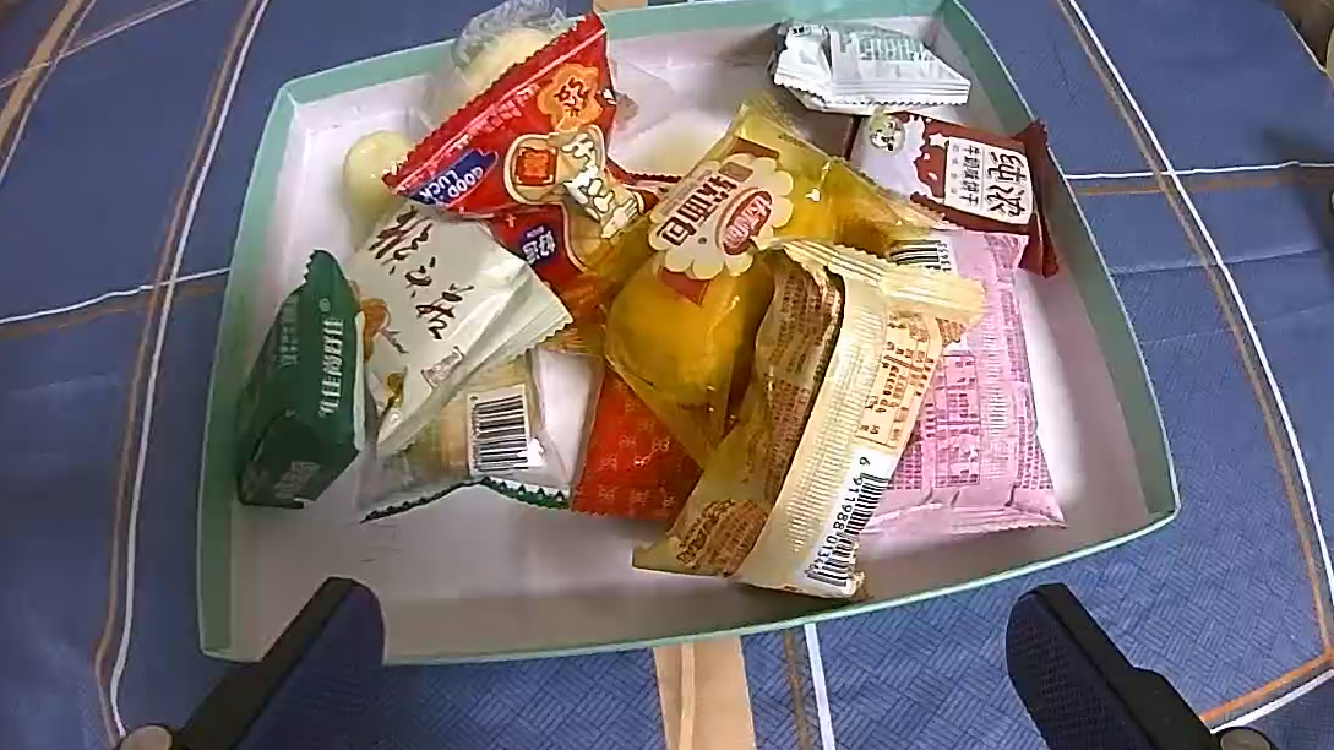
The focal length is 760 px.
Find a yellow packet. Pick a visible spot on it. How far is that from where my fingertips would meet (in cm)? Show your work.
Where the fingertips would meet: at (693, 571), depth ~ 12.9 cm
Yellow packet: at (855, 332), depth ~ 16.5 cm
Ahead = object depth - fingertip depth = 16.5 - 12.9 = 3.6 cm
Right of the fingertips ~ 3.6 cm
Down from the fingertips ~ -4.3 cm
Distance = sqrt(ahead**2 + right**2 + down**2) = sqrt(3.6**2 + 3.6**2 + (-4.3)**2) = 6.7 cm
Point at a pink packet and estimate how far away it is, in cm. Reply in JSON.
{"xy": [970, 471], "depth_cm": 19.1}
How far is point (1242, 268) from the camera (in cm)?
25.3
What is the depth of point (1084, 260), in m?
0.23
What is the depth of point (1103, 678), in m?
0.08
